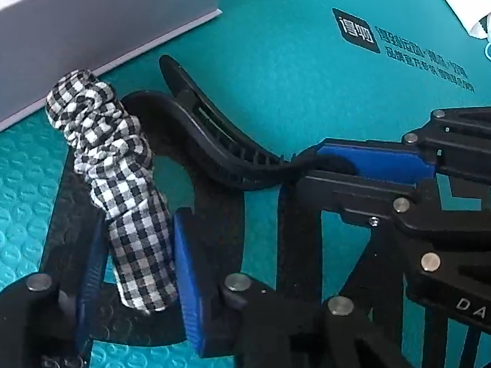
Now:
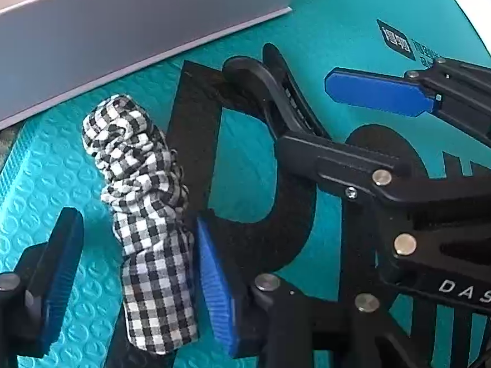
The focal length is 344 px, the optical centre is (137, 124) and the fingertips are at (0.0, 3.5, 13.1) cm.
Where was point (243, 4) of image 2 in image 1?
[161, 13]
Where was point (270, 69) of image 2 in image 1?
[175, 92]
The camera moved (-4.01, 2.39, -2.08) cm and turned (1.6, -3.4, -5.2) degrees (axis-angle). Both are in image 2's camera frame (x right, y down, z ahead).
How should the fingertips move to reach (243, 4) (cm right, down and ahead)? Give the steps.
Same point in image 1: (161, 13)
Lens distortion: too large to triangulate
Depth ≈ 18.3 cm
Right of the camera ≈ 6.1 cm
Down from the camera ≈ -6.9 cm
Offset = (right, down, depth) − fingertips = (6.1, -6.9, 18.3) − (0.0, 3.5, 13.1) = (6.1, -10.4, 5.2) cm
Would closing now pinch that exact spot? no
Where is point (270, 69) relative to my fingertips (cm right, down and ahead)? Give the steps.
Same point in image 1: (175, 92)
Lens distortion: too large to triangulate
Depth ≈ 16.6 cm
Right of the camera ≈ 6.9 cm
Down from the camera ≈ -2.8 cm
Offset = (right, down, depth) − fingertips = (6.9, -2.8, 16.6) − (0.0, 3.5, 13.1) = (6.9, -6.3, 3.5) cm
Would closing now pinch that exact spot? no
